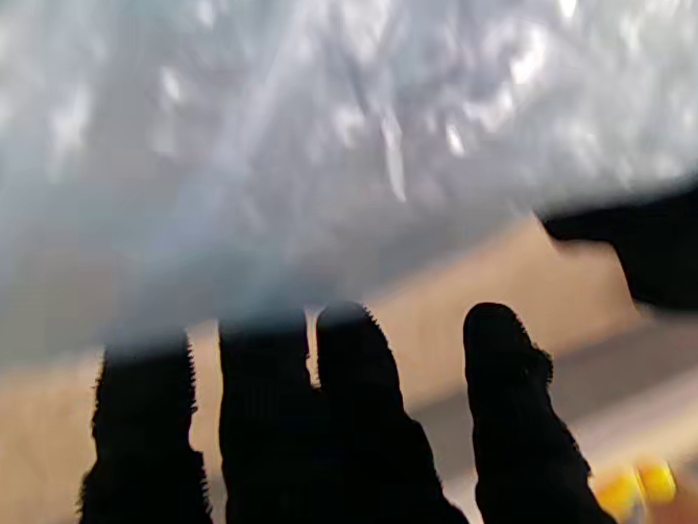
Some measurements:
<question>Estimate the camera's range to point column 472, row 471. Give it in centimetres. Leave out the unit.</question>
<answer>48.6</answer>
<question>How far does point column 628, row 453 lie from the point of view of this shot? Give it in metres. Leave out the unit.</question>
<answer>0.528</answer>
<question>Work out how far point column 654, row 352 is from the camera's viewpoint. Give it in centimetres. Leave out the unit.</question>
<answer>64.5</answer>
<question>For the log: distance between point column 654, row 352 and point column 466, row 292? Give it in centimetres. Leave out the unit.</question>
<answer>40.5</answer>
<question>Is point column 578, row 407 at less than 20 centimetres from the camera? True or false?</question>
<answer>false</answer>
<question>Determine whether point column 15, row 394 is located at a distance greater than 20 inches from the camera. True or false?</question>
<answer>false</answer>
